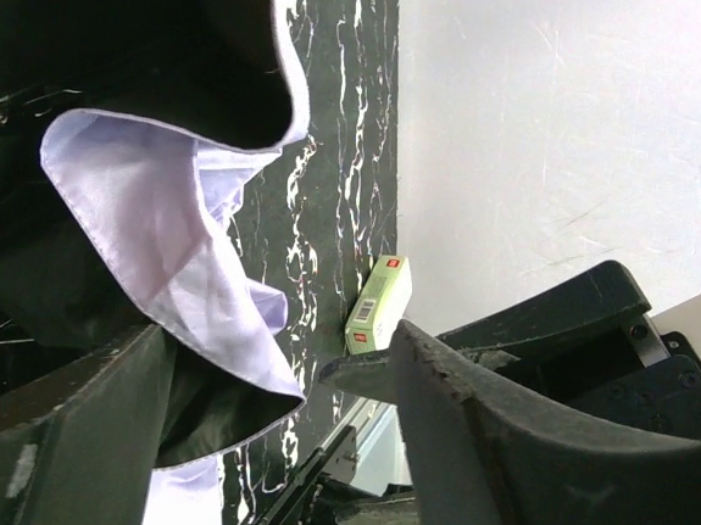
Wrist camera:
Using depth, how far is the surface at x=150, y=190 from the surface at x=574, y=218? Give it in cm.
Answer: 56.4 cm
So how far is the surface at x=471, y=233 from the surface at x=657, y=288? Give it in cm.
Answer: 20.0 cm
What distance is the surface at x=668, y=423 from the camera at? Give it in cm.
Answer: 19.2 cm
What's the straight distance from the surface at x=641, y=363 over to the surface at x=668, y=423? Give it in cm.
Answer: 2.3 cm
Tell me the distance from the viewpoint to the surface at x=223, y=385. Give it in cm.
Answer: 18.2 cm
is the surface at x=150, y=190 further away than 20 cm from cam
Answer: no
What is the depth value of the surface at x=471, y=233? Give it in cm.
Answer: 65.6 cm
